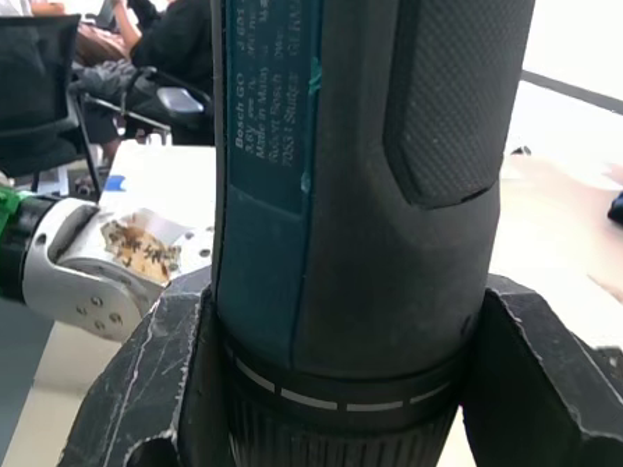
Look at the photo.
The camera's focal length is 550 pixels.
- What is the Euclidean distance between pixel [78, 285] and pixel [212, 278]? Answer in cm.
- 19.6 centimeters
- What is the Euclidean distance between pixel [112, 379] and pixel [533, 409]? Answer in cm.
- 4.9 centimeters
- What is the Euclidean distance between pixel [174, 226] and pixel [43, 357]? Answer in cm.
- 11.0 centimeters
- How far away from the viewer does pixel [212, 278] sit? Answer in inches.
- 3.0 inches
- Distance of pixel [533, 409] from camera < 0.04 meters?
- No
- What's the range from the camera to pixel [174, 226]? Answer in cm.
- 27.6 centimeters
